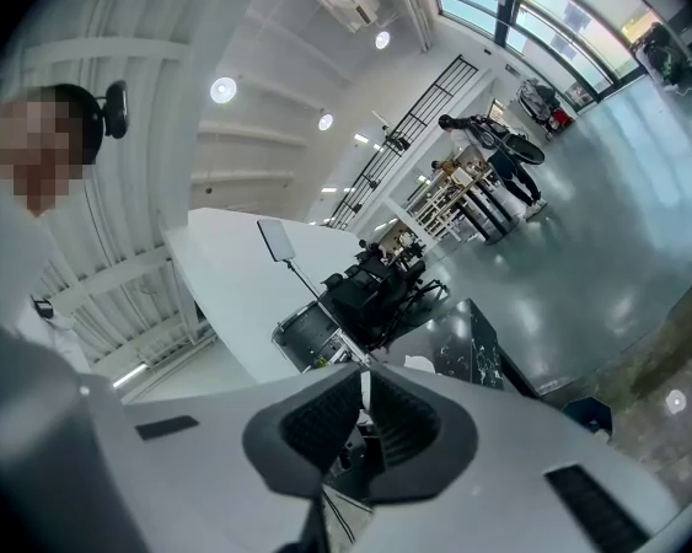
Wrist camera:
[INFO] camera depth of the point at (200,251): 5.5 ft.
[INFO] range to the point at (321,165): 18.1 ft.
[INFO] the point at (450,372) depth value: 1.0 ft.
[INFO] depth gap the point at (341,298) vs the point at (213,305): 2.3 ft.
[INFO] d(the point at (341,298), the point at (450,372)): 6.2 ft.
